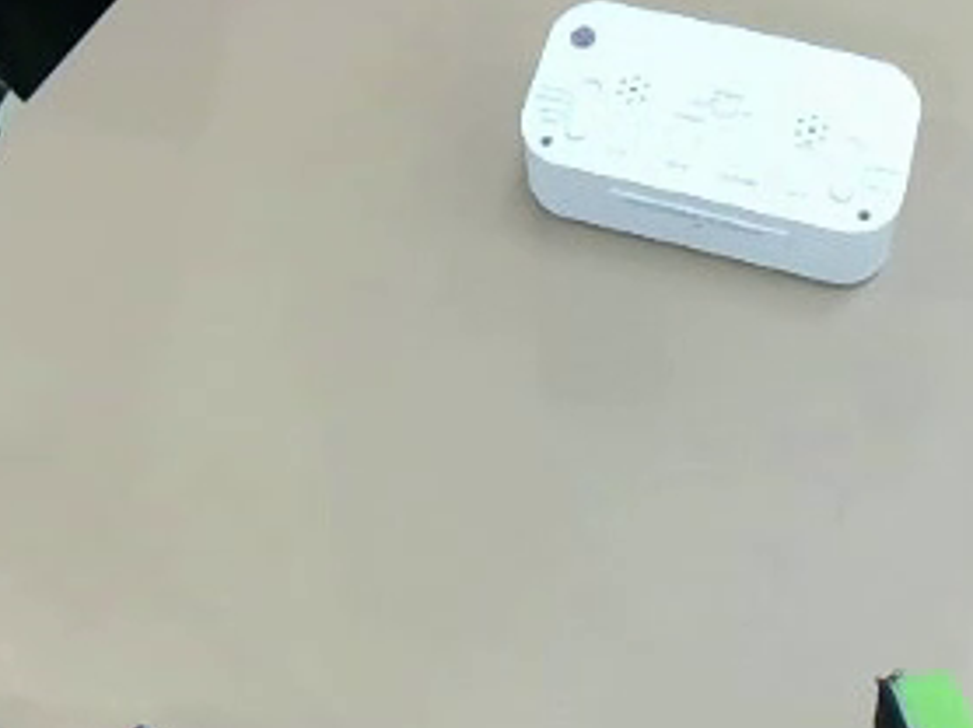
the bare clock at (719, 141), width Answer: 8.2 centimetres.
What is the maximum extent of the bare clock at (719, 141)? Answer: 13.8 centimetres.
Report the depth value at the bare clock at (719, 141). Answer: 42.3 centimetres.
